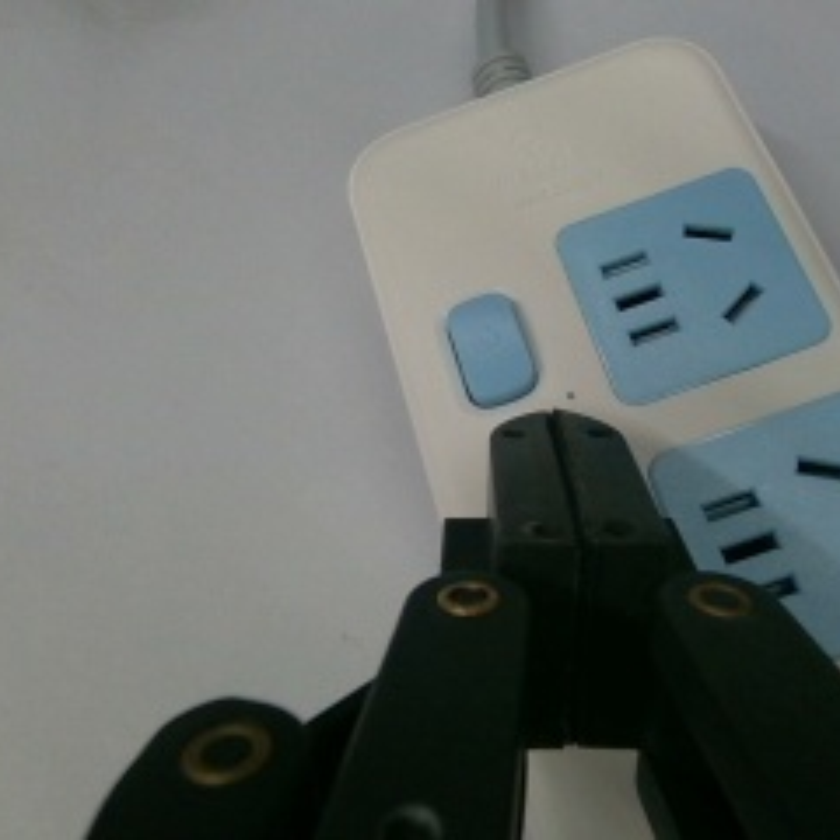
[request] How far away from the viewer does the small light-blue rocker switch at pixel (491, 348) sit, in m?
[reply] Roughly 0.120 m.
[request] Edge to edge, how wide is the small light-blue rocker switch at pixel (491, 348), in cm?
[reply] It measures about 1.2 cm.
